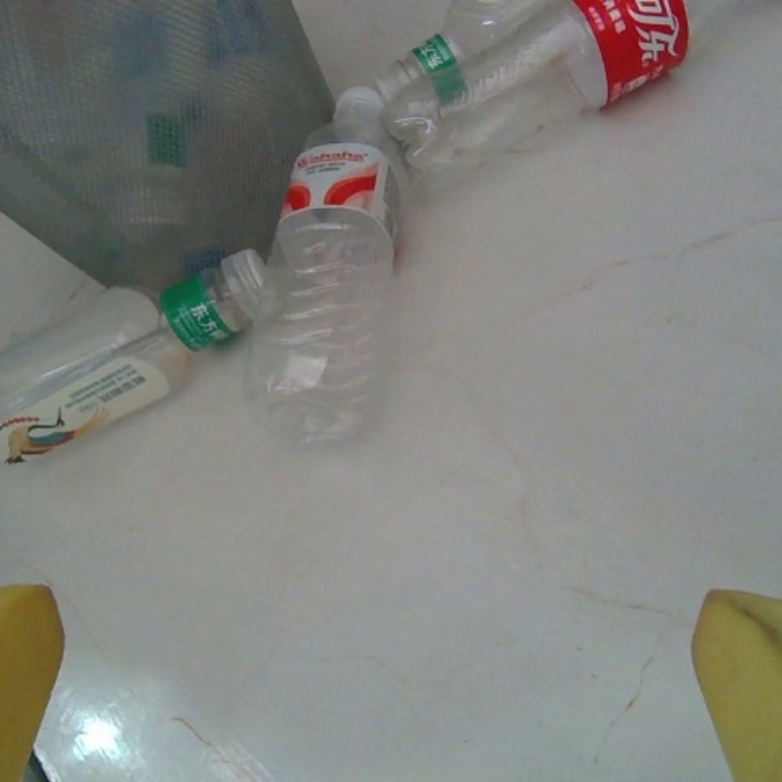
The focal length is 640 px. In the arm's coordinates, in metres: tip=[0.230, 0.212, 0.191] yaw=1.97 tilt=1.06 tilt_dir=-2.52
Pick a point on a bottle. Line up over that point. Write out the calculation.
Bottle: pixel (113, 359)
Where the gripper would land: (551, 716)
Gap right in the image ≈ -0.209 m
Gap up in the image ≈ 0.181 m
Image right, in the arm's axes = (cos(yaw), sin(yaw)) = (cos(1.97), sin(1.97)) = (-0.389, 0.921)
Image up, in the arm's axes = (-sin(yaw), cos(yaw)) = (-0.921, -0.389)
Move = gap right · image right + gap up · image up = -0.209 · (-0.389, 0.921) + 0.181 · (-0.921, -0.389) = (-0.085, -0.263) m
New position = tip + move = (0.230, 0.212) + (-0.085, -0.263) = (0.145, -0.051) m
Distance to move = √((-0.085)² + (-0.263)²) = 0.276 m
Lined up before moving (within 0.02 m)? 0.276 ≥ 0.02, so no
